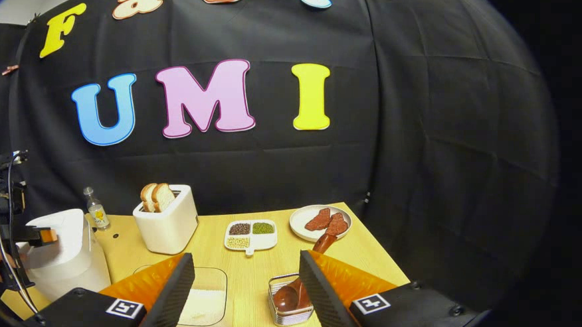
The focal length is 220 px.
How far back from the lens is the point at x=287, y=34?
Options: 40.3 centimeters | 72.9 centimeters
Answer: 72.9 centimeters
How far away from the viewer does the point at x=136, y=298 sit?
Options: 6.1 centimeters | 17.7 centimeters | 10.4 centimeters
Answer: 6.1 centimeters
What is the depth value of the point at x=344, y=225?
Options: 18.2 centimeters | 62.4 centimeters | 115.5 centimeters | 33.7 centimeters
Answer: 62.4 centimeters
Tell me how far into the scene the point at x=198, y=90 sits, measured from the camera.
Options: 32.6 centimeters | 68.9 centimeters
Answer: 68.9 centimeters
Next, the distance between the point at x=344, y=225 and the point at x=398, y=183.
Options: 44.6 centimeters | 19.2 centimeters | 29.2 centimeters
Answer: 44.6 centimeters
